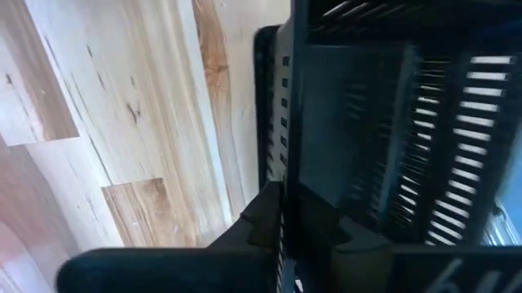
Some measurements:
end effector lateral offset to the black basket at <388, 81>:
Right by 78 millimeters
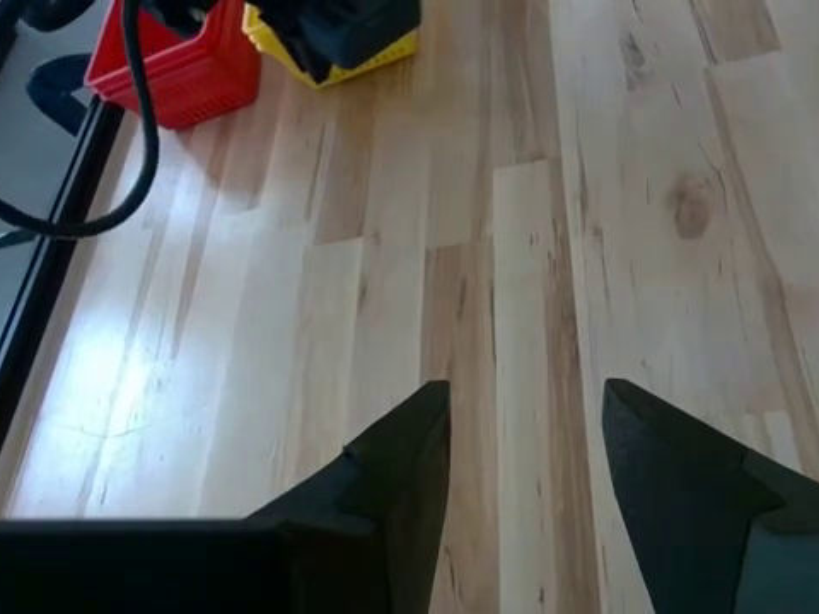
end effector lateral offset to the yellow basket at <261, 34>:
Left by 168 millimeters
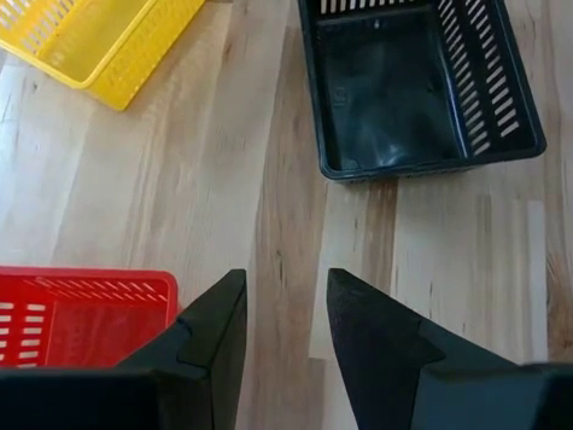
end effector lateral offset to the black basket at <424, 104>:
Right by 103 millimeters
